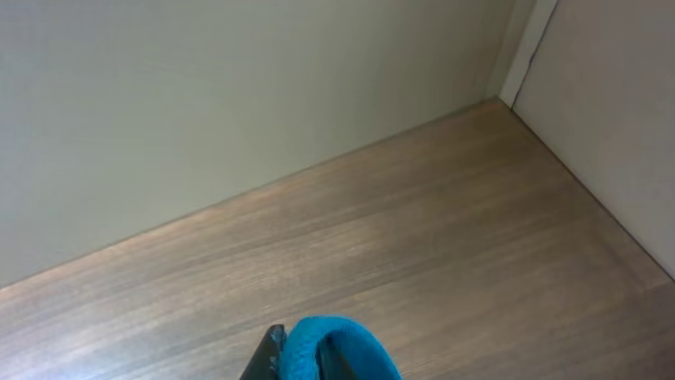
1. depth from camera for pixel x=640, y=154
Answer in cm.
I'd say 56.5cm.
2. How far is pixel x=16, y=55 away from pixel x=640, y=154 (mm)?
739mm
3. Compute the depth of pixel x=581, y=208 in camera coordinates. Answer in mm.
649mm or so.
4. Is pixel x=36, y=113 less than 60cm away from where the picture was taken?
yes
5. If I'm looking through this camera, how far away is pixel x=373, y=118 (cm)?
About 71.2cm from the camera.
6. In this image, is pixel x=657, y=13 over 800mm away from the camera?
no
